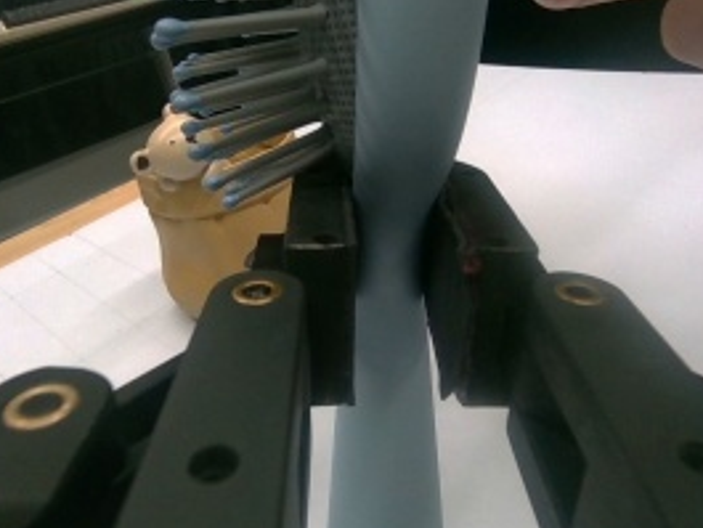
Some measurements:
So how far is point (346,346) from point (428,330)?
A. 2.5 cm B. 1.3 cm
A. 2.5 cm
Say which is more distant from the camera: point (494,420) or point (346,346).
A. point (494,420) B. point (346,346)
A. point (494,420)
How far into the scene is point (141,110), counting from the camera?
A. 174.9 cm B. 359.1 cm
A. 174.9 cm
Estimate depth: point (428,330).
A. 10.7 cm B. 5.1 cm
A. 10.7 cm
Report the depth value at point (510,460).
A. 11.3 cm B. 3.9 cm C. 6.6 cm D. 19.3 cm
D. 19.3 cm
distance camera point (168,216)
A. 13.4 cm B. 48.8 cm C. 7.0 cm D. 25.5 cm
D. 25.5 cm
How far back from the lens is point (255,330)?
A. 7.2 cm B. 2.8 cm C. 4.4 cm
A. 7.2 cm
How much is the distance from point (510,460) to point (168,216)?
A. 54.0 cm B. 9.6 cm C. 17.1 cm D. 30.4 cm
C. 17.1 cm
